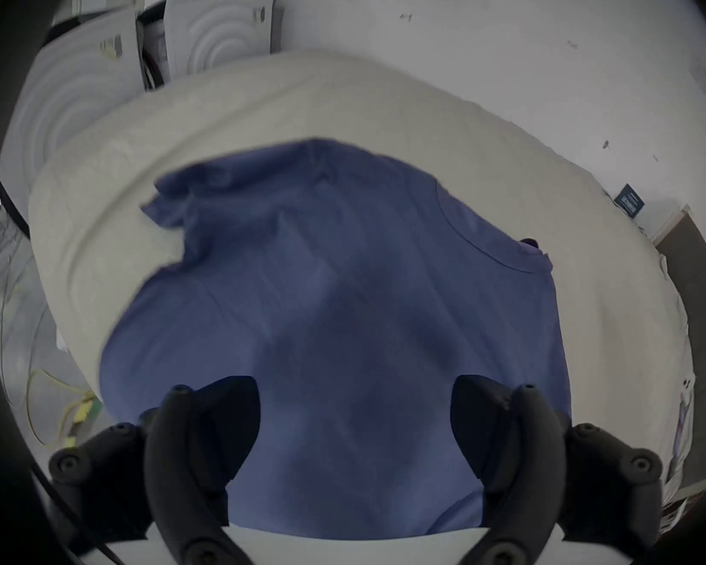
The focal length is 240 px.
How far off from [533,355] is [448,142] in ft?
1.182

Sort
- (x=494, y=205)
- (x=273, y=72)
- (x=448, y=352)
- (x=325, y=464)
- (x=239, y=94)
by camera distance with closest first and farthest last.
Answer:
(x=325, y=464) → (x=448, y=352) → (x=494, y=205) → (x=239, y=94) → (x=273, y=72)

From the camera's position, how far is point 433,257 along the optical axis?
200 millimetres

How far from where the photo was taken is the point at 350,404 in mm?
143

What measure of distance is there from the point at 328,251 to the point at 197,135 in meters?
0.291

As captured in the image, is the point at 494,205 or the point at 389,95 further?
the point at 389,95

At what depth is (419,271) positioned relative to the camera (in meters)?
0.191

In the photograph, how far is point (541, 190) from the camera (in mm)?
358

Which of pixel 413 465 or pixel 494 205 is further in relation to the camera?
pixel 494 205

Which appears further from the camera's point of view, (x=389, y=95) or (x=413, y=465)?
(x=389, y=95)

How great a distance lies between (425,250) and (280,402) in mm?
163

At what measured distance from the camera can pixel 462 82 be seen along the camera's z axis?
68.7cm

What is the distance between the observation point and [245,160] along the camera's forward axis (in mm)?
202

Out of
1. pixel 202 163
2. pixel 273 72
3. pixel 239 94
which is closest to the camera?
pixel 202 163

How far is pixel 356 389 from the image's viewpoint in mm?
148

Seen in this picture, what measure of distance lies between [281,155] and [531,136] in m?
0.936

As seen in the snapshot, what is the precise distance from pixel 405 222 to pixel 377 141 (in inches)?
7.02

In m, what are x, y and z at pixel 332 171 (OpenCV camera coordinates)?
(-0.021, -0.114, 0.232)

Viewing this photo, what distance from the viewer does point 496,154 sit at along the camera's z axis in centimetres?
38.5

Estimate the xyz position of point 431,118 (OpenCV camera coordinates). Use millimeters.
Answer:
(164, -340, 411)

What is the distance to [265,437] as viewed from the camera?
12.5 cm

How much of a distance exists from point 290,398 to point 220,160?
0.221 metres

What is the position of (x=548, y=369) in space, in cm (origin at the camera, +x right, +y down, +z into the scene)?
(19.0, 8.9, 17.8)
